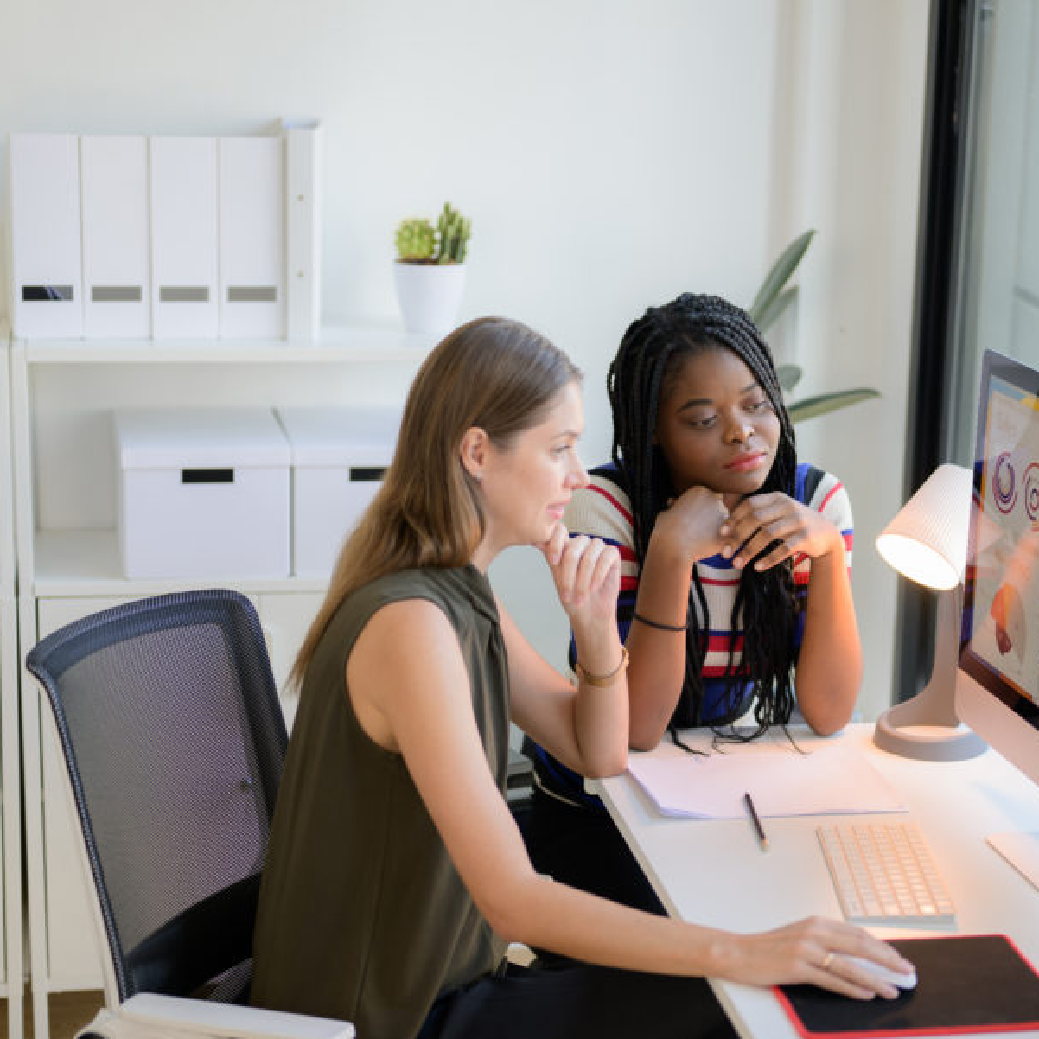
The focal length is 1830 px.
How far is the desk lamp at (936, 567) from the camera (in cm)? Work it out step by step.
Edge pixels: (938, 466), (953, 762)
Actual size ≈ 35.7 cm
Apparent size = sqrt((953 - 938)^2 + (762 - 466)^2) = 296 px
Distance from the camera = focal length * actual size / apparent size = 1830 * 35.7 / 296 = 220.7 cm
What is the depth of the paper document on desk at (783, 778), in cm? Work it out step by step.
Edge pixels: (637, 785), (883, 775)
Actual size ≈ 29.3 cm
Apparent size = sqrt((883 - 637)^2 + (785 - 775)^2) = 246 px
Distance from the camera = focal length * actual size / apparent size = 1830 * 29.3 / 246 = 218.0 cm
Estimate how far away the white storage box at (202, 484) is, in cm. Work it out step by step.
Edge pixels: (116, 495), (292, 495)
Actual size ≈ 28.7 cm
Apparent size = 292 - 116 = 176 px
Distance from the camera = focal length * actual size / apparent size = 1830 * 28.7 / 176 = 298.4 cm
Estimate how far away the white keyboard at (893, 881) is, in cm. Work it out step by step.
Edge pixels: (816, 828), (954, 928)
Actual size ≈ 17.6 cm
Apparent size = sqrt((954 - 816)^2 + (928 - 828)^2) = 170 px
Distance from the camera = focal length * actual size / apparent size = 1830 * 17.6 / 170 = 189.5 cm
